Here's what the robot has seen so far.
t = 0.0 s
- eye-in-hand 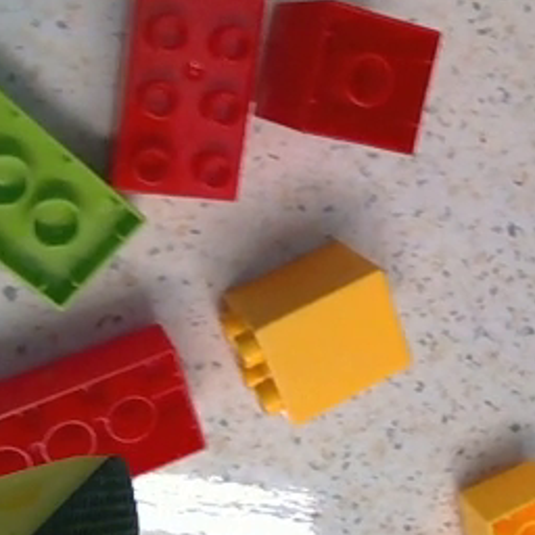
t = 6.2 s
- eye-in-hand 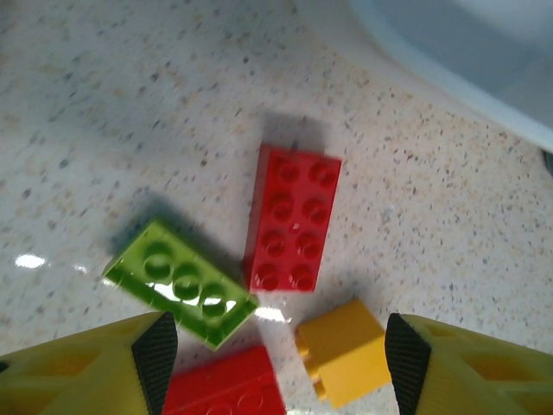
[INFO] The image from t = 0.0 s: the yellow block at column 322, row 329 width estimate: 1.7 in.
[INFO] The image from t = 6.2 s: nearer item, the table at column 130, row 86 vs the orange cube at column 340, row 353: The table.
